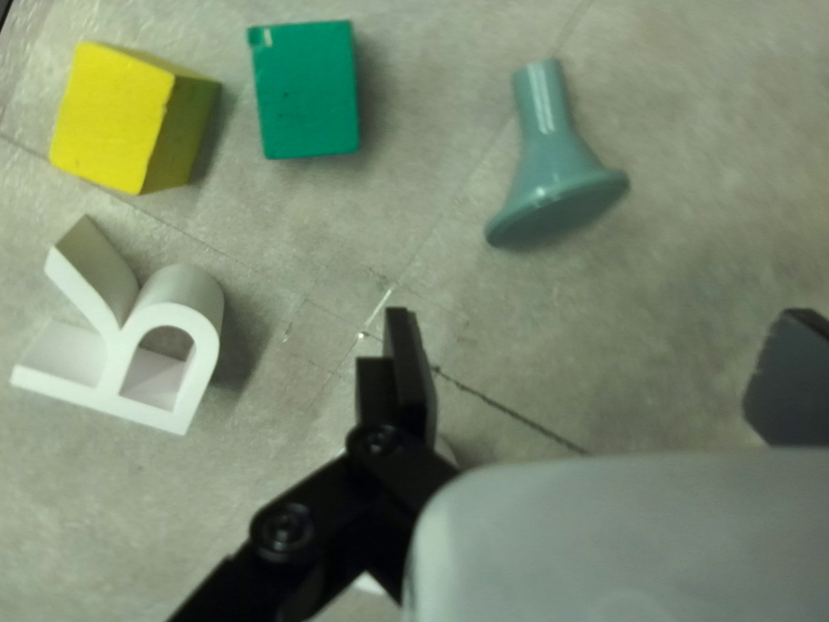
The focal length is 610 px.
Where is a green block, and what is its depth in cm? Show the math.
Position in the image: (305, 92)
Edge pixels: (255, 93), (356, 85)
Size in the image = sqrt((356 - 255)^2 + (93 - 85)^2) = 101 px
True size ≈ 3.2 cm
Distance from the camera = focal length * true size / size in the image = 610 * 3.2 / 101 = 19.3 cm
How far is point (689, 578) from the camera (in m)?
0.065
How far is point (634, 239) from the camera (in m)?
0.265
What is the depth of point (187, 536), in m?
0.302
